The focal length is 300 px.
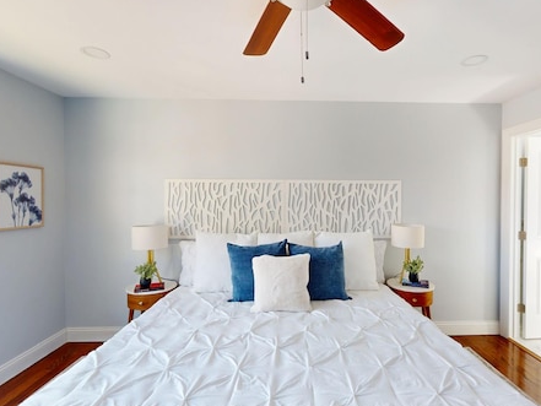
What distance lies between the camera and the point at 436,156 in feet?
9.53

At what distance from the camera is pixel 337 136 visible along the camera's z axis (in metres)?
2.98

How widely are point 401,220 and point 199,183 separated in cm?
206

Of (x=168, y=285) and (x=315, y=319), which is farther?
(x=168, y=285)

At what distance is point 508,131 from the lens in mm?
2738

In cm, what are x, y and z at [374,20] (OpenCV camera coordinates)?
(44, -77, 123)

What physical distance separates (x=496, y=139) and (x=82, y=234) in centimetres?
425

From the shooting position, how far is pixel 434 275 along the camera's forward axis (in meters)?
2.94

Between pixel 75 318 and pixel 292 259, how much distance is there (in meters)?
2.42

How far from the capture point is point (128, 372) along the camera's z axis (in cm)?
138

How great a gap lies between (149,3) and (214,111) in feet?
4.91

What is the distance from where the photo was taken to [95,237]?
3.16 metres

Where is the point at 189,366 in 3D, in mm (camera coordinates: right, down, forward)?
(-359, 745, 1419)

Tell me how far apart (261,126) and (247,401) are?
2.40 metres

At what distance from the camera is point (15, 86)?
2636 millimetres

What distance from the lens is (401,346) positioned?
1503mm

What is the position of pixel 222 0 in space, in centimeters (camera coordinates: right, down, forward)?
(-22, -98, 149)

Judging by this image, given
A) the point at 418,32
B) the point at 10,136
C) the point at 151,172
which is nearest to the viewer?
the point at 418,32

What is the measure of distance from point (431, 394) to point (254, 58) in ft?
6.91

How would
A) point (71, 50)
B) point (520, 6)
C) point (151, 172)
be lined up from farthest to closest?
point (151, 172), point (71, 50), point (520, 6)

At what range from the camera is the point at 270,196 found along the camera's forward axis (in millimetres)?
3008

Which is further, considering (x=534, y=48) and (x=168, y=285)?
(x=168, y=285)

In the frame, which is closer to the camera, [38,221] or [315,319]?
[315,319]
